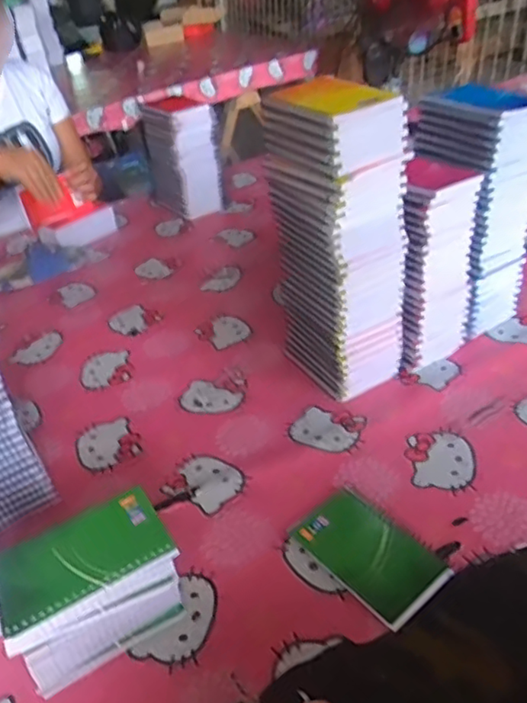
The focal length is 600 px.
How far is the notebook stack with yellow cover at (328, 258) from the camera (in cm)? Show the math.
Edge pixels: (336, 78), (336, 399)
Actual span ≈ 37.3 cm
Apparent span = 399 - 78 = 321 px
Depth = focal length · actual span / apparent span = 600 · 37.3 / 321 = 69.7 cm
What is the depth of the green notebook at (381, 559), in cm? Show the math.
Edge pixels: (318, 505), (425, 604)
Actual span ≈ 13.7 cm
Apparent span = √((425 - 318)² + (604 - 505)²) = 146 px
Depth = focal length · actual span / apparent span = 600 · 13.7 / 146 = 56.3 cm
